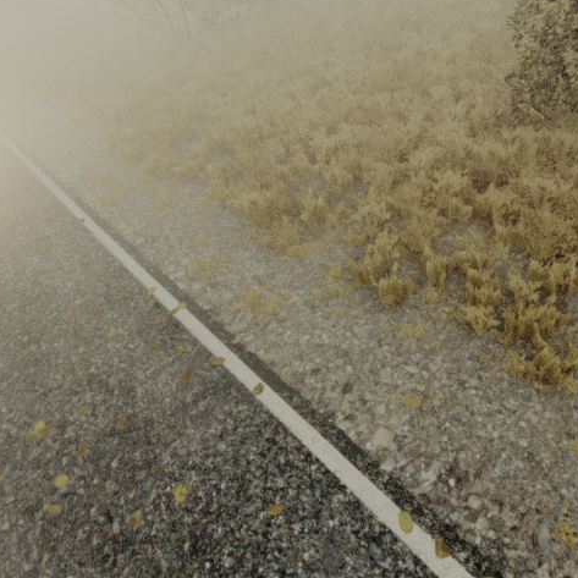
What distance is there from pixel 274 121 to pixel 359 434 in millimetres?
7757

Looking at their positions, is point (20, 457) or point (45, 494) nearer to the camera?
point (45, 494)

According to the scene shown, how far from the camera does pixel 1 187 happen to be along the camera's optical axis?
33.3 feet

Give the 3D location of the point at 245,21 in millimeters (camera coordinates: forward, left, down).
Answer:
(15337, 1718, -10782)

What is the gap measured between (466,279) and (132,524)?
429 centimetres

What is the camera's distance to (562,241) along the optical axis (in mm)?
4395

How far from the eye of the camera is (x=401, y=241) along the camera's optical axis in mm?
4920

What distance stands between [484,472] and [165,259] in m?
5.38

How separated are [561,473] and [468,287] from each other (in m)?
1.92

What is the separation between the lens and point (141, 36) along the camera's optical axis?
59.6 feet

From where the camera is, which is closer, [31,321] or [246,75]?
[31,321]

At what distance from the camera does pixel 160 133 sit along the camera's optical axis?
31.2 ft

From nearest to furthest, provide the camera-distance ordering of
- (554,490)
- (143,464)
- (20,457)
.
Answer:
(554,490) < (143,464) < (20,457)

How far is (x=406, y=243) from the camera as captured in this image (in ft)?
17.6

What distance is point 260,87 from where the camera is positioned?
1054 cm

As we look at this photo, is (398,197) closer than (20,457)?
No

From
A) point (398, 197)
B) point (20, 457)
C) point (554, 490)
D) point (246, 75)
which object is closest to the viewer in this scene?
point (554, 490)

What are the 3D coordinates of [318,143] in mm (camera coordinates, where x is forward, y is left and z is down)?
(7466, -598, -2857)

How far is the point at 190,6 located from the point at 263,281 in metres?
15.0

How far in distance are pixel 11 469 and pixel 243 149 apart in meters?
5.66

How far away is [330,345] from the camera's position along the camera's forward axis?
4.64m

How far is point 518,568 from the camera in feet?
9.33

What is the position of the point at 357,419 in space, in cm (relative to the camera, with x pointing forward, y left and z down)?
(394, -70, 129)
